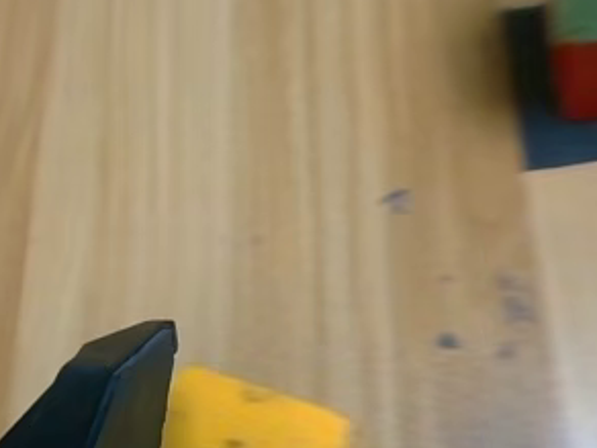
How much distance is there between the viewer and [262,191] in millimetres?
226

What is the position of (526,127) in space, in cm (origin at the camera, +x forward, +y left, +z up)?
(22.1, -6.2, 2.6)

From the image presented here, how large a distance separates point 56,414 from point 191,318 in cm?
12.0

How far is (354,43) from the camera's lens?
246 mm

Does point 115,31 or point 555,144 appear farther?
point 115,31

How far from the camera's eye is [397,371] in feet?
0.63

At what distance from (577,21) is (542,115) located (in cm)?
4.3

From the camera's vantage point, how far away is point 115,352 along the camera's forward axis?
0.346 feet

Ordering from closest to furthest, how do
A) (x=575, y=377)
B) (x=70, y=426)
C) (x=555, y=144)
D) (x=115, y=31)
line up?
(x=70, y=426), (x=575, y=377), (x=555, y=144), (x=115, y=31)

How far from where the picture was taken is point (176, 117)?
0.802 feet

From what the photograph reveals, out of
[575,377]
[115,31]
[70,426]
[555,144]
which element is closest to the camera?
[70,426]

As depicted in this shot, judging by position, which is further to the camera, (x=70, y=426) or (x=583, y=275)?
(x=583, y=275)

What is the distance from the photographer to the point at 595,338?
0.616ft

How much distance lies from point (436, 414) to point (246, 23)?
0.448 feet

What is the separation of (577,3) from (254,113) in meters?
0.10

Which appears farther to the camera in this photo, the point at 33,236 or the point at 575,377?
the point at 33,236

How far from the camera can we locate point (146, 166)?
23.8cm

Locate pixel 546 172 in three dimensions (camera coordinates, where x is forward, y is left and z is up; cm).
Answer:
(21.3, -6.6, 1.3)

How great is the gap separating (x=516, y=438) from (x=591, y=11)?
97 mm

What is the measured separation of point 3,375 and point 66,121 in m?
0.08

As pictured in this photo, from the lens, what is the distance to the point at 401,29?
0.24 metres

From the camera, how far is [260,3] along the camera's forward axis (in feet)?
0.85

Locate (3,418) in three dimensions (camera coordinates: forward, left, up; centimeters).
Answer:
(20.6, 7.5, -5.0)
